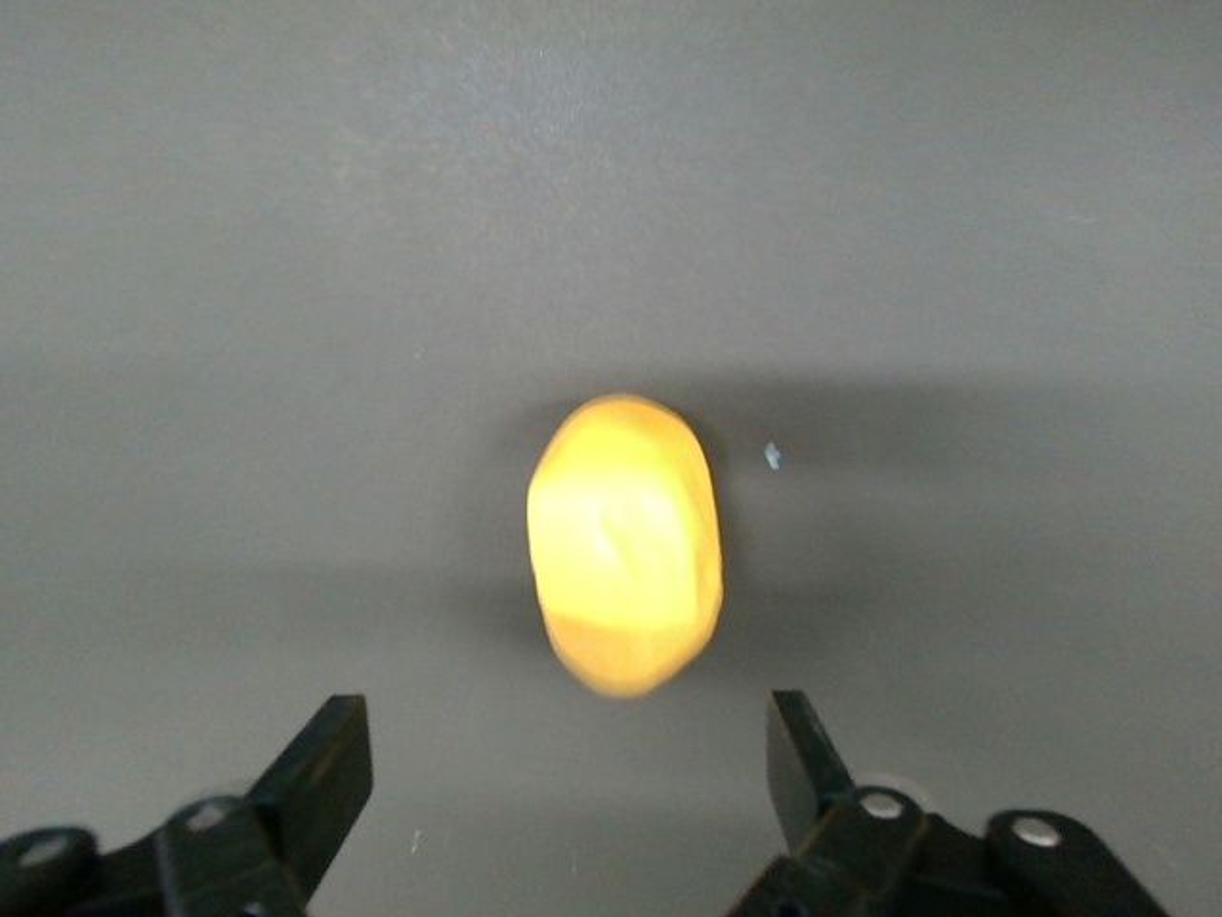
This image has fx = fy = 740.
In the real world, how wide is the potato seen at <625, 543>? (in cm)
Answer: 5.8 centimeters
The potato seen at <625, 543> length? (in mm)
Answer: 95 millimeters
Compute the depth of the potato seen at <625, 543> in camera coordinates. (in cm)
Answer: 21.3 centimeters
